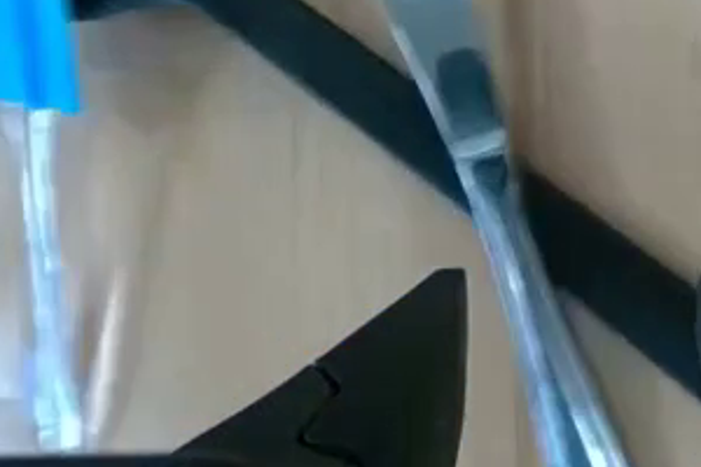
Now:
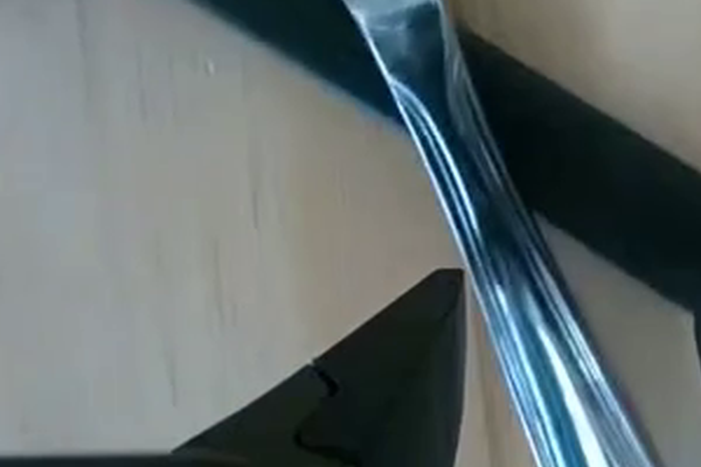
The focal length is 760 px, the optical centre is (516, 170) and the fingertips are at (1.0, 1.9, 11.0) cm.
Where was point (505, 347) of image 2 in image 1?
[537, 387]
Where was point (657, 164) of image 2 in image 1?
[650, 266]
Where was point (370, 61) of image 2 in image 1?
[459, 183]
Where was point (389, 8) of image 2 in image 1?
[474, 152]
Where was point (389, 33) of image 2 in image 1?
[471, 167]
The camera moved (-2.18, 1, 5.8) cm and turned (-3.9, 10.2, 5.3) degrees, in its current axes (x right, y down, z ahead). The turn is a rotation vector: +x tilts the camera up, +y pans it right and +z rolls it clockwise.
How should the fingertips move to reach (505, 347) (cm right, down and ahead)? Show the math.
Same point in image 1: (537, 387)
Lens distortion: small
Corrected for the turn = (537, 387) rotated by (3.9, -10.2, -5.3) degrees = (419, 337)
Disparity in x = 419 - 505 = -86 px
Pixels from centre = 419 - 516 = -97 px
Depth = (focal length * move right - pixels from centre * move ahead) / disparity = (760 * (-2.18) - (-97) * 5.8) / (-86) = (-1656.8 - (-562.6)) / (-86) = -1094.2 / (-86) = 12.7 cm
Right of the camera = (x - centre x) * depth / focal length = (505 - 516) * 12.7 / 760 = -0.2 cm
Down from the camera = (y - centre y) * depth / focal length = (347 - 170) * 12.7 / 760 = 3.0 cm
Offset = (right, down, depth) - fingertips = (-0.2, 3.0, 12.7) - (1.0, 1.9, 11.0) = (-1.2, 1.1, 1.7) cm
Between the fingers? maybe
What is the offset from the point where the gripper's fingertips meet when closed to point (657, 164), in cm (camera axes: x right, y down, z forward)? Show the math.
Same point in image 1: (650, 266)
Lens distortion: small
Corrected for the turn = (650, 266) rotated by (3.9, -10.2, -5.3) degrees = (519, 206)
Disparity in x = 519 - 657 = -138 px
Pixels from centre = 519 - 516 = 3 px
Depth = (focal length * move right - pixels from centre * move ahead) / disparity = (760 * (-2.18) - 3 * 5.8) / (-138) = (-1656.8 - 17.4) / (-138) = -1674.2 / (-138) = 12.1 cm
Right of the camera = (x - centre x) * depth / focal length = (657 - 516) * 12.1 / 760 = 2.2 cm
Down from the camera = (y - centre y) * depth / focal length = (164 - 170) * 12.1 / 760 = -0.1 cm
Offset = (right, down, depth) - fingertips = (2.2, -0.1, 12.1) - (1.0, 1.9, 11.0) = (1.2, -2.0, 1.1) cm
Between the fingers? no
